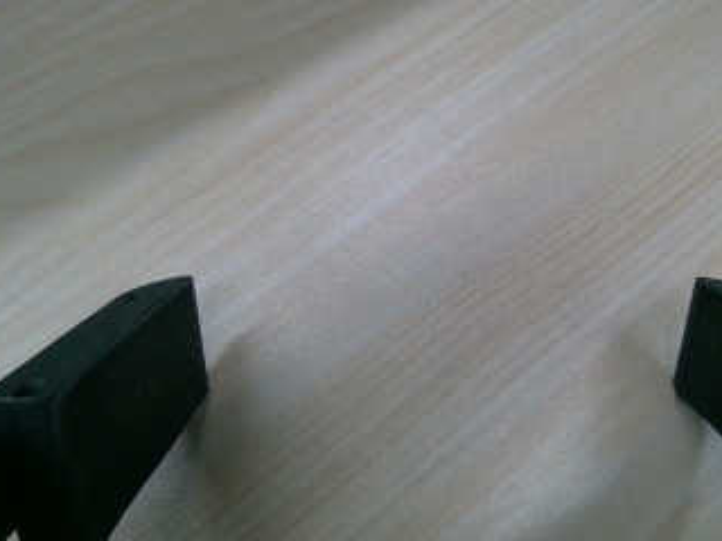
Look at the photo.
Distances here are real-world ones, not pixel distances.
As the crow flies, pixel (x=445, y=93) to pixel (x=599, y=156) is 55 millimetres.
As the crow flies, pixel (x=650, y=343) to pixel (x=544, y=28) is 117 millimetres.
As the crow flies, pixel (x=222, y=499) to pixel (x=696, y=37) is 217 millimetres.
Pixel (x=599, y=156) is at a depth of 152 millimetres.
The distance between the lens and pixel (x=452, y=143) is 157 millimetres.
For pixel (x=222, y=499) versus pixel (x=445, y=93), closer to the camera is pixel (x=222, y=499).
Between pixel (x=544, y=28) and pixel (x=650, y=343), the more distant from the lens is pixel (x=544, y=28).
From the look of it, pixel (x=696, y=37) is 171 millimetres from the camera.
